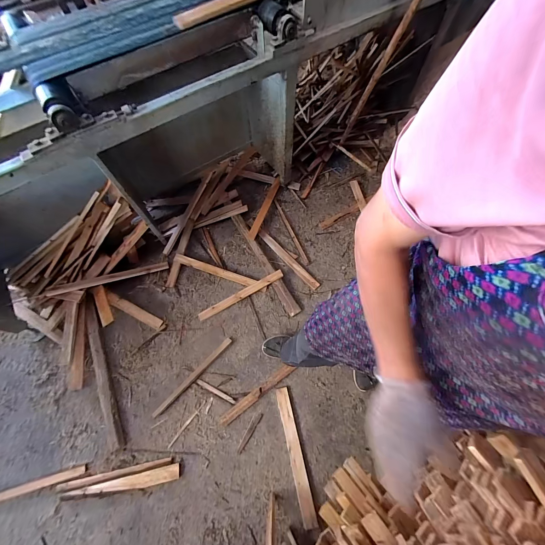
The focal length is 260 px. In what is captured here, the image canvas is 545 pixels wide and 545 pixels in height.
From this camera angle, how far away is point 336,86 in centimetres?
156.1

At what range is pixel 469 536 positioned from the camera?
50.2 centimetres

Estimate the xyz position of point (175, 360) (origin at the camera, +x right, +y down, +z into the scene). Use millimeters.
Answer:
(-474, 426, 1240)

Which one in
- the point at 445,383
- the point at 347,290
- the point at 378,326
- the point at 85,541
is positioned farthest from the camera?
the point at 85,541

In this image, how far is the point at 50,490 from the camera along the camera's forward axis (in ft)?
3.42

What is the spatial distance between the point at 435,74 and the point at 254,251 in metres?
1.50

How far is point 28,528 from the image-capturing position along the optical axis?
1.01 meters

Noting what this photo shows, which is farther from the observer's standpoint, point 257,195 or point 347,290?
point 257,195

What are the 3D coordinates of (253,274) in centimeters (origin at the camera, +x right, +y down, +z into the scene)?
(-10.4, 1.3, 142.1)

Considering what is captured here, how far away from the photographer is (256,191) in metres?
1.65

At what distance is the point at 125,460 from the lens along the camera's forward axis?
1081mm

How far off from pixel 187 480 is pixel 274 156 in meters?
1.62

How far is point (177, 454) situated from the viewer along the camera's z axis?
3.581 ft

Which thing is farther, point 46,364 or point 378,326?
point 46,364

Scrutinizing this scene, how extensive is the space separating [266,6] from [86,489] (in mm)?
1974

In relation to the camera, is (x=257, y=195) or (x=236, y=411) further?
(x=257, y=195)

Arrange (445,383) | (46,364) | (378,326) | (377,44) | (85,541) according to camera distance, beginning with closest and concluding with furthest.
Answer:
(378,326) < (445,383) < (85,541) < (46,364) < (377,44)

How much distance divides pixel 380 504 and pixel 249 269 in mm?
1080

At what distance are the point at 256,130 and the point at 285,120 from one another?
1.254 feet

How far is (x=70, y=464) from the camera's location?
1.08m

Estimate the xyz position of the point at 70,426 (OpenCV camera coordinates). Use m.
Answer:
(-0.903, 0.691, 1.143)

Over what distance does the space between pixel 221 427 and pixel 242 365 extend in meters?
0.27

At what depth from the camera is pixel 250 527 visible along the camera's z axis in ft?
3.26
